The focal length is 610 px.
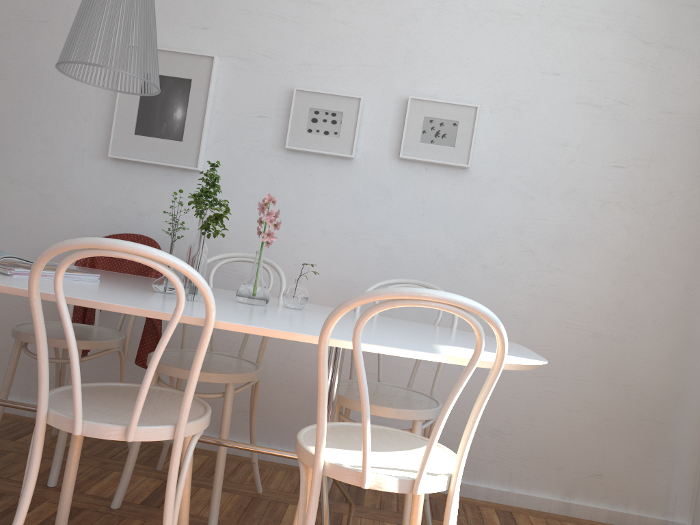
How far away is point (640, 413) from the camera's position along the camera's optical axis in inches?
104

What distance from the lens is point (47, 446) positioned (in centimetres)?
252

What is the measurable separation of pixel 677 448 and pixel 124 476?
7.43 ft

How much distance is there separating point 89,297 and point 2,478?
119cm

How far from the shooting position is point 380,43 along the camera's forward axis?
8.94ft

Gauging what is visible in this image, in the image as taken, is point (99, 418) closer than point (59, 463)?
Yes

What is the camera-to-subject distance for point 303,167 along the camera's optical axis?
2752 mm

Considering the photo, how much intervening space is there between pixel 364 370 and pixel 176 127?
1.93m

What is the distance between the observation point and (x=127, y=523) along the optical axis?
6.45ft

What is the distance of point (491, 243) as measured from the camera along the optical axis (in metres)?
2.69

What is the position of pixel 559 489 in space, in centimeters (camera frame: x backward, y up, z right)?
(-267, -95, 92)

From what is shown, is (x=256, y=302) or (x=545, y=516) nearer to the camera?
(x=256, y=302)

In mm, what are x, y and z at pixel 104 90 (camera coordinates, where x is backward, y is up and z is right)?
(-2822, 850, -1144)

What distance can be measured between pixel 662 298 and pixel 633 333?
0.64 ft

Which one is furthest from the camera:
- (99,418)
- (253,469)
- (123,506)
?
(253,469)

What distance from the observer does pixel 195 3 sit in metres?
2.79

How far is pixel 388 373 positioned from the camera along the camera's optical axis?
273 cm

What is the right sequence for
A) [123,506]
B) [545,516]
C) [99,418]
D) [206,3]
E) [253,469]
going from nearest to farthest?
[99,418], [123,506], [253,469], [545,516], [206,3]

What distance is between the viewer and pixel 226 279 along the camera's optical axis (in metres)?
2.78

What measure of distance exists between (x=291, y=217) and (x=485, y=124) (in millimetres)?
956

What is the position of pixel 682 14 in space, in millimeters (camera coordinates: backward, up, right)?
(-2622, 1118, 1439)

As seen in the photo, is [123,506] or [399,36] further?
[399,36]

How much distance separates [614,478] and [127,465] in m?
2.02
